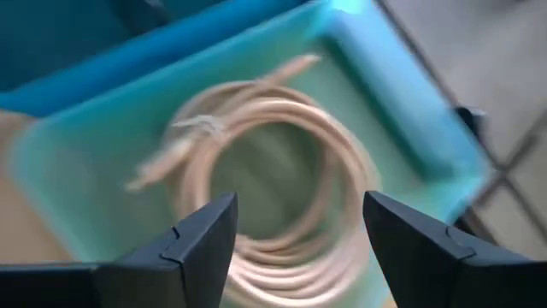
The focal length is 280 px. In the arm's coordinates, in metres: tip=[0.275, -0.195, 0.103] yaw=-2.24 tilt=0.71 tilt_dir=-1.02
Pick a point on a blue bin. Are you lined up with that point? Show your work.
Blue bin: at (79, 48)
Going straight down, the gripper lands at: (250, 219)
Gap right in the image ≈ -0.136 m
Gap up in the image ≈ 0.121 m
Image right, in the arm's axes = (cos(yaw), sin(yaw)) = (cos(-2.24), sin(-2.24)) = (-0.620, -0.784)
Image up, in the arm's axes = (-sin(yaw), cos(yaw)) = (0.784, -0.620)
Move = gap right * image right + gap up * image up = -0.136 * (-0.620, -0.784) + 0.121 * (0.784, -0.620) = (0.179, 0.032) m
Target = tip + move = (0.275, -0.195) + (0.179, 0.032) = (0.454, -0.163) m
Distance to move = sqrt(0.179^2 + 0.032^2) = 0.182 m
Lined up (within 0.02 m)? 0.182 >= 0.02, so no
